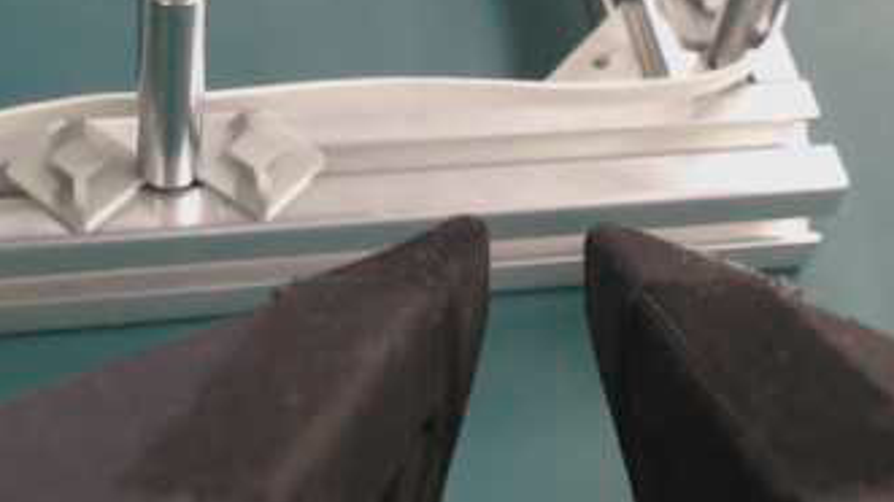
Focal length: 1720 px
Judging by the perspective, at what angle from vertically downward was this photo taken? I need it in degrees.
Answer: About 38°
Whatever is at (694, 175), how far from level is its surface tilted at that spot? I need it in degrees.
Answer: About 11°
